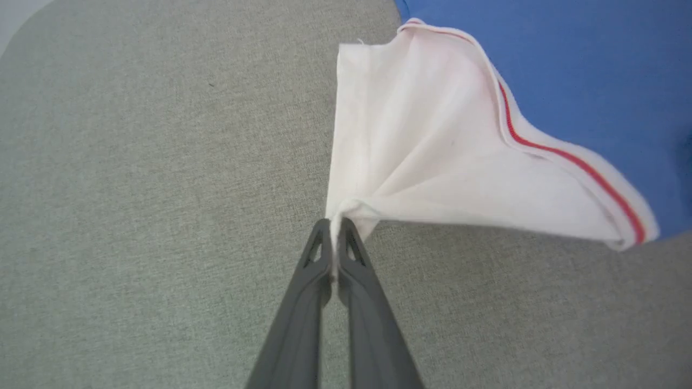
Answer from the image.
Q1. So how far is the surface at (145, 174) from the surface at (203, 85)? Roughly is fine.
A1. 0.07 m

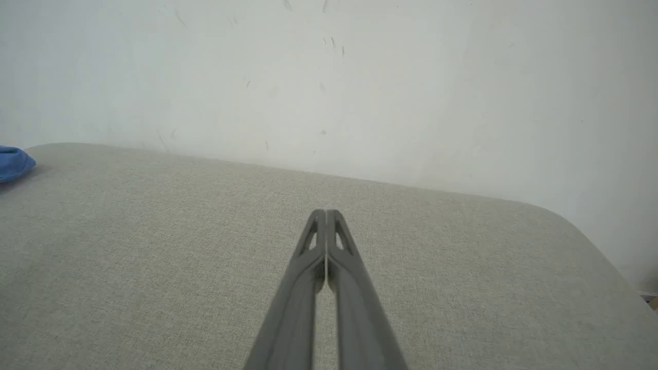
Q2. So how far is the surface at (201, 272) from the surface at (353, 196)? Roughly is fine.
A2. 0.24 m

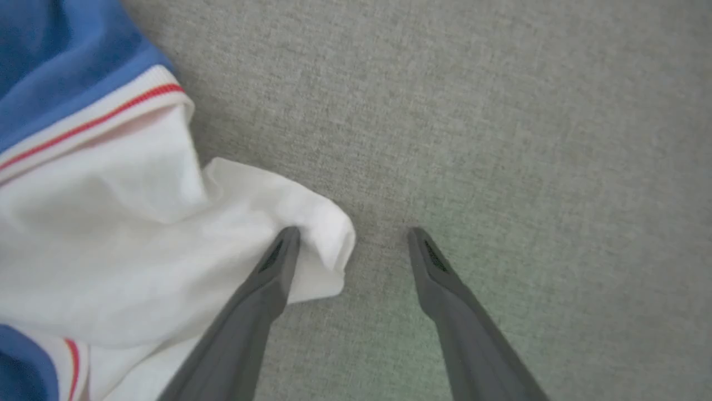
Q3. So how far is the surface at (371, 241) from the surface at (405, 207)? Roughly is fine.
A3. 0.02 m

